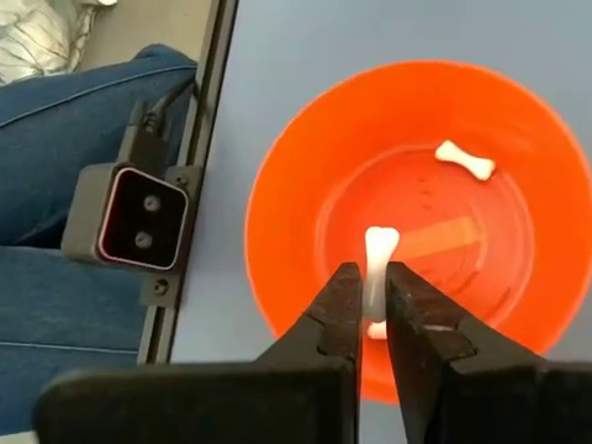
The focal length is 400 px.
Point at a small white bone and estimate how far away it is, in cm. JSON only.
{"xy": [449, 153], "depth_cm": 17.1}
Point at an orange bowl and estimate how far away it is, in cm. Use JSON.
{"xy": [498, 242], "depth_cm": 16.1}
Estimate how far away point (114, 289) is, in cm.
46.2
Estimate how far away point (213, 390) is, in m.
0.035
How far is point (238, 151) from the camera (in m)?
0.225
